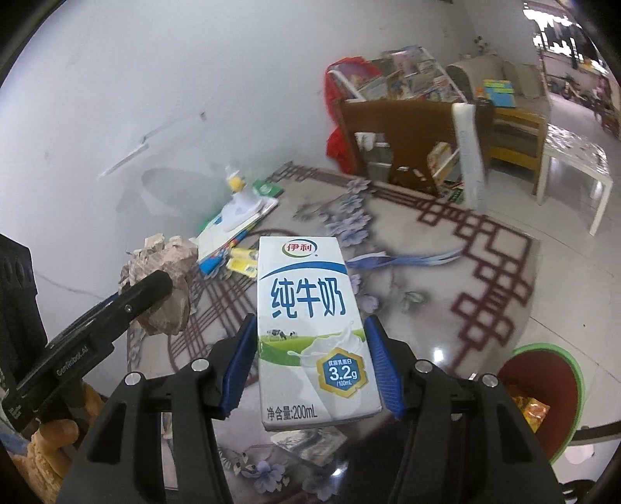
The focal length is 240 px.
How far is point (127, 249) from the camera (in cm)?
67.9
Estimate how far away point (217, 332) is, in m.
0.456
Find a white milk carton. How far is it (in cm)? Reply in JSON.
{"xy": [311, 330], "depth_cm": 10.4}
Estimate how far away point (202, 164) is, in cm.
73.8
